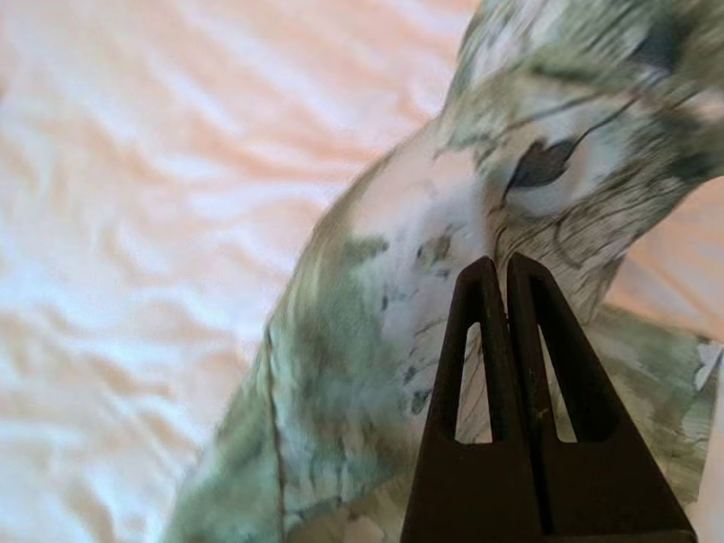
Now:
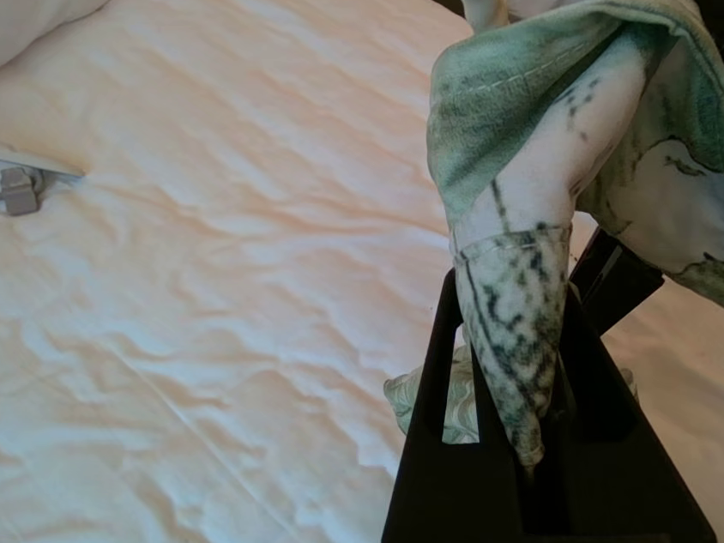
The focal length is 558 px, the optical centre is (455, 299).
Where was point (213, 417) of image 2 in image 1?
[155, 408]
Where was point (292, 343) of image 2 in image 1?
[249, 318]
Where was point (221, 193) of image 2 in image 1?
[164, 126]
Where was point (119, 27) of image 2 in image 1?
out of view
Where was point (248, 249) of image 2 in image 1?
[196, 198]
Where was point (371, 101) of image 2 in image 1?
[350, 6]
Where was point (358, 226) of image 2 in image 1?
[331, 168]
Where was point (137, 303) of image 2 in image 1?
[64, 265]
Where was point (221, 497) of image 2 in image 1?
[166, 505]
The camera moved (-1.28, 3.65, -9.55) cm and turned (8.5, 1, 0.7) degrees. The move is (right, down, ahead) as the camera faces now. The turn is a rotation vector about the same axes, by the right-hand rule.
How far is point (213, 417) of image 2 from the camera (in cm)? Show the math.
Match in image 1: (155, 408)
Lens distortion: small
With the camera's turn undone = (155, 408) rotated by (-8.5, -1, -0.7) degrees = (131, 503)
Parallax in y = 503 - 417 = 86 px
Pixels from centre = 503 - 299 = 204 px
Depth = (focal length * move down - pixels from centre * move ahead) / parallax = (558 * 3.65 - 204 * (-9.55)) / 86 = (2036.7 - (-1948.2)) / 86 = 3984.9 / 86 = 46.3 cm
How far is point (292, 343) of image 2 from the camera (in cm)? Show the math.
Match in image 1: (249, 318)
Lens distortion: small
With the camera's turn undone = (249, 318) rotated by (-8.5, -1, -0.7) degrees = (235, 405)
Parallax in y = 405 - 343 = 62 px
Pixels from centre = 405 - 299 = 106 px
Depth = (focal length * move down - pixels from centre * move ahead) / parallax = (558 * 3.65 - 106 * (-9.55)) / 62 = (2036.7 - (-1012.3)) / 62 = 3049 / 62 = 49.2 cm
